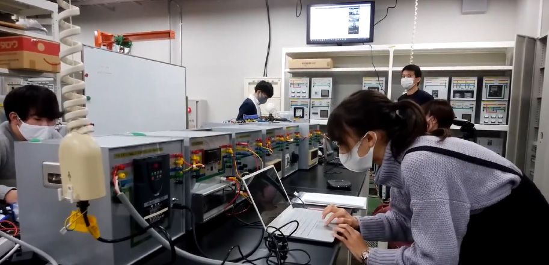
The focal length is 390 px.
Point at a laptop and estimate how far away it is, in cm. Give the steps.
Pixel: (282, 209)
Edge pixels: (244, 177), (332, 241)
Apparent span = sqrt((332 - 244)**2 + (241 - 177)**2) = 109 px
Real span ~ 34.9 cm
Distance = focal length * real span / apparent span = 390 * 34.9 / 109 = 124.9 cm
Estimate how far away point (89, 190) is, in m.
0.646
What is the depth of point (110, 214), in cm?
88.7
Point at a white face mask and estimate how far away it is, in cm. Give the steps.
Pixel: (38, 132)
Edge pixels: (19, 129), (62, 136)
Apparent span = sqrt((62 - 19)**2 + (136 - 129)**2) = 44 px
Real span ~ 16.5 cm
Distance = focal length * real span / apparent span = 390 * 16.5 / 44 = 146.2 cm
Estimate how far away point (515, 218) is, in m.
0.965
